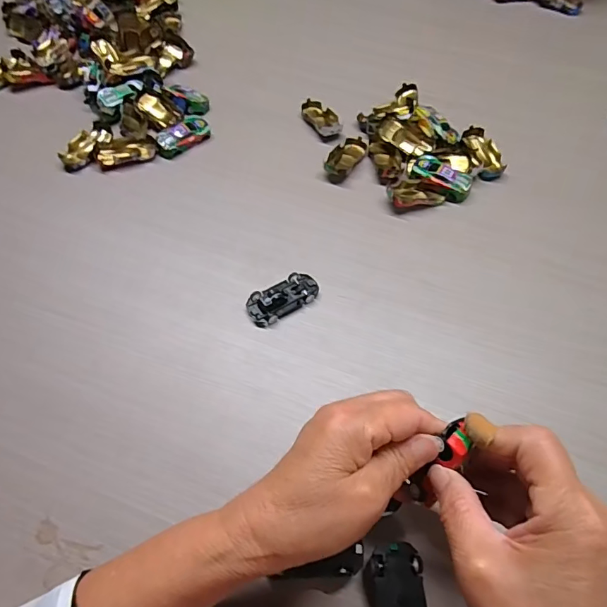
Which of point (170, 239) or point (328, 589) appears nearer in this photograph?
point (328, 589)

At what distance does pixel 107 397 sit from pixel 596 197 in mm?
519

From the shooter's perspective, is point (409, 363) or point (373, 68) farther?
point (373, 68)

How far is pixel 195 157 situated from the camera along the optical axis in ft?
1.716

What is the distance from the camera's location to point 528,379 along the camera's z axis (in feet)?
1.201

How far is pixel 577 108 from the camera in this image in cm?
59.2

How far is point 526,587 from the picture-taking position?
184 mm

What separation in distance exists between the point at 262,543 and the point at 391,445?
3.37 inches

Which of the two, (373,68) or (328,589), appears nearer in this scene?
(328,589)

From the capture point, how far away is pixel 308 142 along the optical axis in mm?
536

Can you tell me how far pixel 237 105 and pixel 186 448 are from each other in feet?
1.391

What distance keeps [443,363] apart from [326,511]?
0.643ft

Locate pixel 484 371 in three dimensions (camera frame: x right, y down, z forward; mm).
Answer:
(147, 56, 367)

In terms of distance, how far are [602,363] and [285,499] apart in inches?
12.48

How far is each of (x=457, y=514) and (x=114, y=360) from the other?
0.282 metres

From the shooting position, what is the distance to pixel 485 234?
0.461 meters

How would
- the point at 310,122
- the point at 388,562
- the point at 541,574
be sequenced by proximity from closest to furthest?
the point at 541,574, the point at 388,562, the point at 310,122

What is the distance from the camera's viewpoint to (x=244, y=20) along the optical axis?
0.716 m

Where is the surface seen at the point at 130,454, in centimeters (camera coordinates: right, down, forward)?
(-12.8, 11.3, 33.0)

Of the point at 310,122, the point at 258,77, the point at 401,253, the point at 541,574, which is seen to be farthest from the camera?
the point at 258,77

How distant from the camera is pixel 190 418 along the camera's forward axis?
0.344m

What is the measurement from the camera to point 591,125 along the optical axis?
568mm

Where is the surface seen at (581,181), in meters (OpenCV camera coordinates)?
(0.304, -0.131, 0.513)
